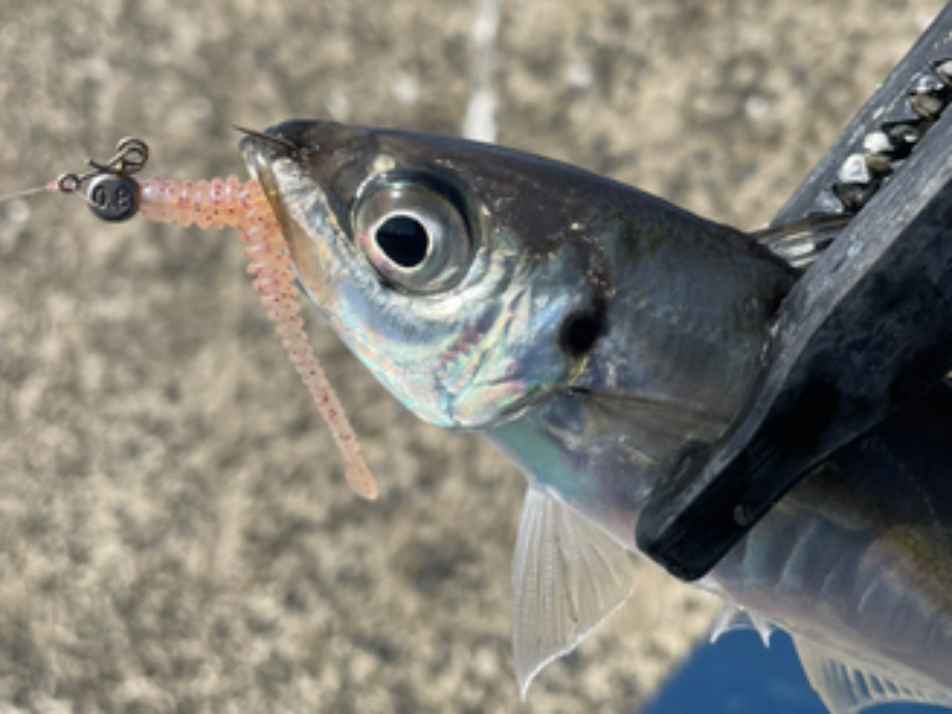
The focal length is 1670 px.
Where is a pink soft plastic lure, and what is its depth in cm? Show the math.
Position in the image: (265, 280)
Opposite edges: (195, 181), (375, 494)
Size in the image = √((375 - 195)² + (494 - 181)²) = 361 px
Physical size ≈ 3.5 cm
Depth = focal length · physical size / size in the image = 1670 · 3.5 / 361 = 16.2 cm
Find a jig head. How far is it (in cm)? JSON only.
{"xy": [111, 181], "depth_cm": 15.9}
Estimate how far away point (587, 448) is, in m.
0.164
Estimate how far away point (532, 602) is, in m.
0.180
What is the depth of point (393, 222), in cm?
15.9
